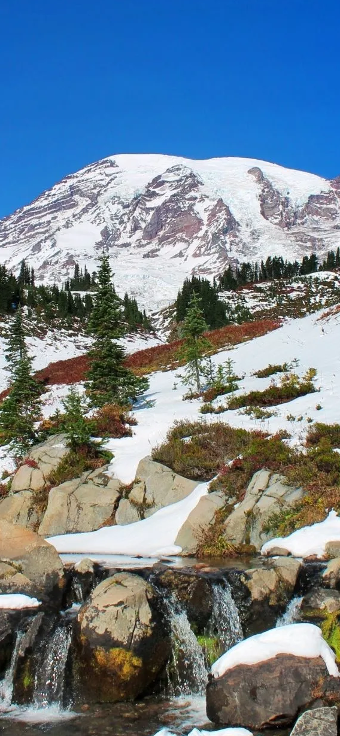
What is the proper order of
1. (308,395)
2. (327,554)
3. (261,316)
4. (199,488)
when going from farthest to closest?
1. (261,316)
2. (308,395)
3. (199,488)
4. (327,554)

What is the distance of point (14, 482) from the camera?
19.5m

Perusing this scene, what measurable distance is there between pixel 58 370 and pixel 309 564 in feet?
99.2

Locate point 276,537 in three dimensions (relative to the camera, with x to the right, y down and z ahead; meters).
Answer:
(2.41, 3.81, 14.11)

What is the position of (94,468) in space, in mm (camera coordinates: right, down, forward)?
(-2371, 3125, 19064)

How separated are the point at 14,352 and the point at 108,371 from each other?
18.9 metres

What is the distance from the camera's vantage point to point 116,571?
12.9 meters

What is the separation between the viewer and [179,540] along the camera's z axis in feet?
50.3

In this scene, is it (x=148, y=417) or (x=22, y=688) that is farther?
(x=148, y=417)

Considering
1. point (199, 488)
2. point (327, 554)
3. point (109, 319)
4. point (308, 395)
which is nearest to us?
point (327, 554)

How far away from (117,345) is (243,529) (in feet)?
45.0

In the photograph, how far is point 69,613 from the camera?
11.8m

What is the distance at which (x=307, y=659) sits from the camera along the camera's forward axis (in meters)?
9.32

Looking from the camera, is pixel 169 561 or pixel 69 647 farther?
pixel 169 561

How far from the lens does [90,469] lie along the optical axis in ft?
62.4

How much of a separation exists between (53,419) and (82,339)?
53.0 meters

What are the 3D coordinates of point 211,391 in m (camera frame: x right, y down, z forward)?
(1.70, 0.95, 24.68)

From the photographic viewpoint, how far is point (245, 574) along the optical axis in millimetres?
11962

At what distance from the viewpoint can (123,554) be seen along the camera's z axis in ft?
49.2

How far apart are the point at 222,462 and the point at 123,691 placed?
820 centimetres

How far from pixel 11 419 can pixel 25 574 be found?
10027 mm

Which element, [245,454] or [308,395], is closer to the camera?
[245,454]

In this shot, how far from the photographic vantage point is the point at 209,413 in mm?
22050
